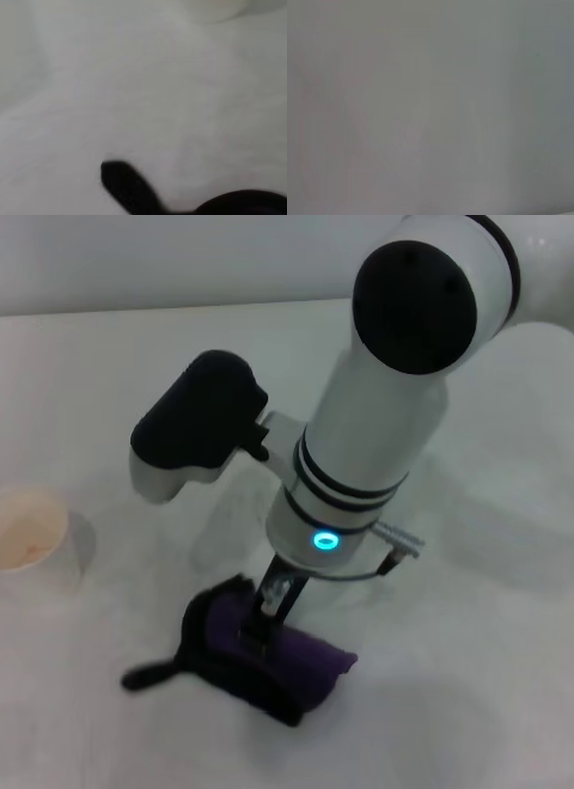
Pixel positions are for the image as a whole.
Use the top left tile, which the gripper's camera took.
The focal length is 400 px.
I want to know how far the spot at (51,165) is from the camera.
around 20.5 centimetres
Give me the range from the camera to the spot at (90,202).
around 19.8 centimetres
The spot at (256,44) and the spot at (51,165): distance?
around 12.2 centimetres
Report the depth value at the spot at (36,144).
around 21.0 centimetres
Guess how far the spot at (155,163) is from the lens.
around 19.8 centimetres
From this vantage point, how far off is the spot at (24,192)?
around 20.4 centimetres
Determine the distance from the spot at (137,115) to the spot at (24,192).
around 6.9 centimetres
Compute the norm of the vector from the spot at (90,202) to the spot at (36,144).
around 4.2 centimetres
